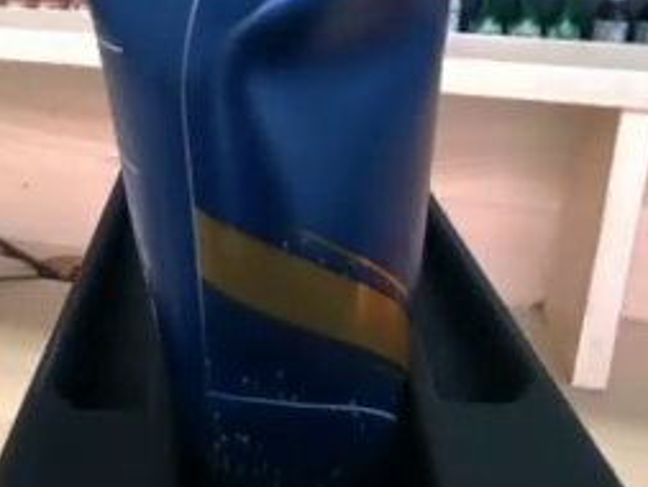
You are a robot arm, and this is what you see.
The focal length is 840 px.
The range from the camera to the spot at column 16, row 101 is 58cm.
The range from the camera to the spot at column 595, row 283 is 48cm.
The range from the camera to the spot at column 605, row 239 is 47cm.
